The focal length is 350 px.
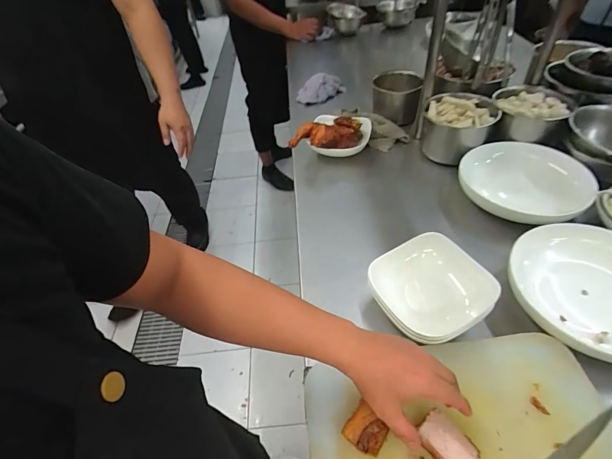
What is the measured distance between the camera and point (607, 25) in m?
1.525

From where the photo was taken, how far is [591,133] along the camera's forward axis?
730 millimetres

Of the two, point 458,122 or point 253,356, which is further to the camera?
point 253,356

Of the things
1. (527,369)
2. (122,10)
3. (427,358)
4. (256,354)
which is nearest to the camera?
(427,358)

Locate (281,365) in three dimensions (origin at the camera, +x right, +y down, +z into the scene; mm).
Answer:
(-97, 533, 1351)

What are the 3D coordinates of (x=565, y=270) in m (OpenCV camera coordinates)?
(0.409, 0.065, 0.543)

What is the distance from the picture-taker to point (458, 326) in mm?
454

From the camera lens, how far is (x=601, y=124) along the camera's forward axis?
715 millimetres

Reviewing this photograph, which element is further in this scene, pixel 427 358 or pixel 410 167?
pixel 410 167

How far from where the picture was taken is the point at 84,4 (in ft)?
2.910

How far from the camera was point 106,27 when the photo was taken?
93.8 centimetres

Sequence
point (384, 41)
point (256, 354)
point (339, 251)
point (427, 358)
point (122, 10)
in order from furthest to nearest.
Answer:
point (384, 41) > point (256, 354) > point (122, 10) > point (339, 251) > point (427, 358)

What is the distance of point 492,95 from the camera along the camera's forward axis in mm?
794

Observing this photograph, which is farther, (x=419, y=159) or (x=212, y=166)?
(x=212, y=166)

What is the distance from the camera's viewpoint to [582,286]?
52.3cm

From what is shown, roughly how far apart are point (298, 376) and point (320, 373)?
3.069 feet

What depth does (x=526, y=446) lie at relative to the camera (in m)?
0.379

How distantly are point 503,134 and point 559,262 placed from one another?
1.115 feet

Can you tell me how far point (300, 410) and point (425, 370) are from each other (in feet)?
3.355

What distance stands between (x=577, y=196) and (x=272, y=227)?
1337 millimetres

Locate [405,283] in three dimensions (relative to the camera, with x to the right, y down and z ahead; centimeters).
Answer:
(15.1, 8.2, 52.4)

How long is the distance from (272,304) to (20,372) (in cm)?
23.2

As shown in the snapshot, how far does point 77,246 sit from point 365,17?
1.661 m
